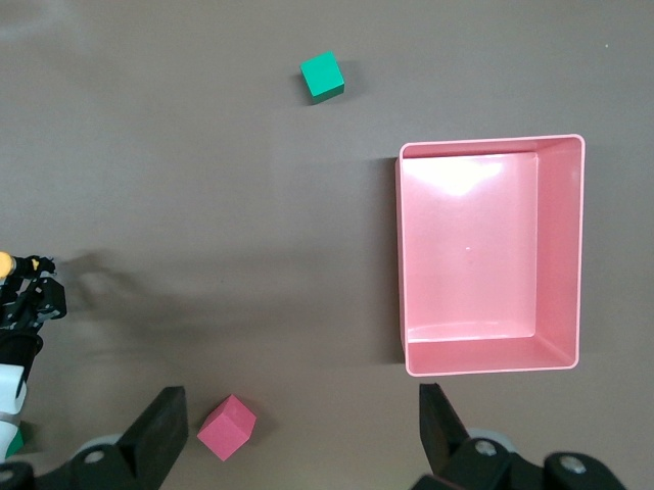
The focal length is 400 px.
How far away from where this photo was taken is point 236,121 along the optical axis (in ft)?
2.006

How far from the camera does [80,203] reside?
632 millimetres

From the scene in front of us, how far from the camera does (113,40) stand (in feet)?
1.961

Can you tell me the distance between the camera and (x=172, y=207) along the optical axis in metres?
0.631

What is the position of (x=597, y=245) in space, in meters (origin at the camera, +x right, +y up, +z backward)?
(0.427, 0.002, -0.625)

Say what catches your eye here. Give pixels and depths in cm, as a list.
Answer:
- green cube [322, 77]: 56.4 cm

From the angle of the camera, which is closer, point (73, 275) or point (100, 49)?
point (100, 49)

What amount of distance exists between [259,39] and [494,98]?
36.8 centimetres

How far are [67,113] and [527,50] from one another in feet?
2.340

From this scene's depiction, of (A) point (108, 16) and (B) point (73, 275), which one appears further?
(B) point (73, 275)

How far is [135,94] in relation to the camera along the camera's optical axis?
60.8cm

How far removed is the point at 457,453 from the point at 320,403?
23.84 inches

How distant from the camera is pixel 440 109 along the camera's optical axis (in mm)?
603

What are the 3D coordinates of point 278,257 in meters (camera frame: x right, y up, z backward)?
(-0.082, -0.018, -0.638)

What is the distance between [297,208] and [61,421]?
55.7 centimetres

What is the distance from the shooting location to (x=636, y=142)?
23.72 inches

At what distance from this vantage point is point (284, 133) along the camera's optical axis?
613mm
